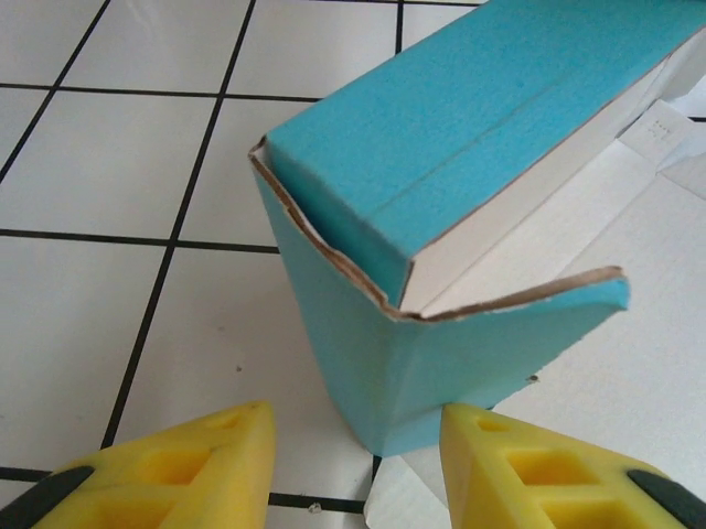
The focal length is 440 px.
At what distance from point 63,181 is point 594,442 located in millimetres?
266

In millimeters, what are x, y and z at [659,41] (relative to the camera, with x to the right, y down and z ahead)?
(46, -33, 64)

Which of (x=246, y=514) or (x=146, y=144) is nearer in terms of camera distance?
(x=246, y=514)

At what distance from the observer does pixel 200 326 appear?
0.182 m

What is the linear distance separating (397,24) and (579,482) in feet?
0.938

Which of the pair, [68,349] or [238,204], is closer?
[68,349]

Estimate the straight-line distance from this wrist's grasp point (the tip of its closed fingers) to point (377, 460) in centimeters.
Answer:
7.2

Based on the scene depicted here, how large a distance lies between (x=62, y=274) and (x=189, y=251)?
0.186 feet

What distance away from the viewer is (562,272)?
191mm

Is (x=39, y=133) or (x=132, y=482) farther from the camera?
(x=39, y=133)

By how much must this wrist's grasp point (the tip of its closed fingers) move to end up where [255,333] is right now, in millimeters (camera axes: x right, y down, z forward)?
(-41, -7, 86)

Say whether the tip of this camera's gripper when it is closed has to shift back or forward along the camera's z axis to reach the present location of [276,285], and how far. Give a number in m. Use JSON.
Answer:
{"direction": "forward", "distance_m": 0.096}

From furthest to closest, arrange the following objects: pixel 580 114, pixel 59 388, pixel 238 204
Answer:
pixel 238 204 > pixel 59 388 > pixel 580 114

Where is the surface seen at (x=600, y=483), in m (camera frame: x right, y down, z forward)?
(0.035, 0.031, 0.061)

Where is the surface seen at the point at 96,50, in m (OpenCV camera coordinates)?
(-0.160, -0.136, 0.271)

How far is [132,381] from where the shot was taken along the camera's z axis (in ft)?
0.559

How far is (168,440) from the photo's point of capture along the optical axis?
73 mm

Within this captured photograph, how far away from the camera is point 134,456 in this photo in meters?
0.068

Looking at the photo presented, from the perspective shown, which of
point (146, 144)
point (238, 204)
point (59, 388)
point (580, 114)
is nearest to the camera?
point (580, 114)

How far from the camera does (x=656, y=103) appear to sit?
9.50 inches

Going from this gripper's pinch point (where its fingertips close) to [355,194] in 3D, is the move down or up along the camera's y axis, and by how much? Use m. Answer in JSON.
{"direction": "up", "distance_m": 0.042}

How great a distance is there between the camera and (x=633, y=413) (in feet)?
0.531

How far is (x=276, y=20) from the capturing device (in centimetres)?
28.4

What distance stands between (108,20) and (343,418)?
29.7 cm

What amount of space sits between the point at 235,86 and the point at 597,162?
202mm

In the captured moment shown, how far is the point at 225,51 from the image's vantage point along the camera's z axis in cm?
26.9

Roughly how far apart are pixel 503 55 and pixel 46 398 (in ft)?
0.635
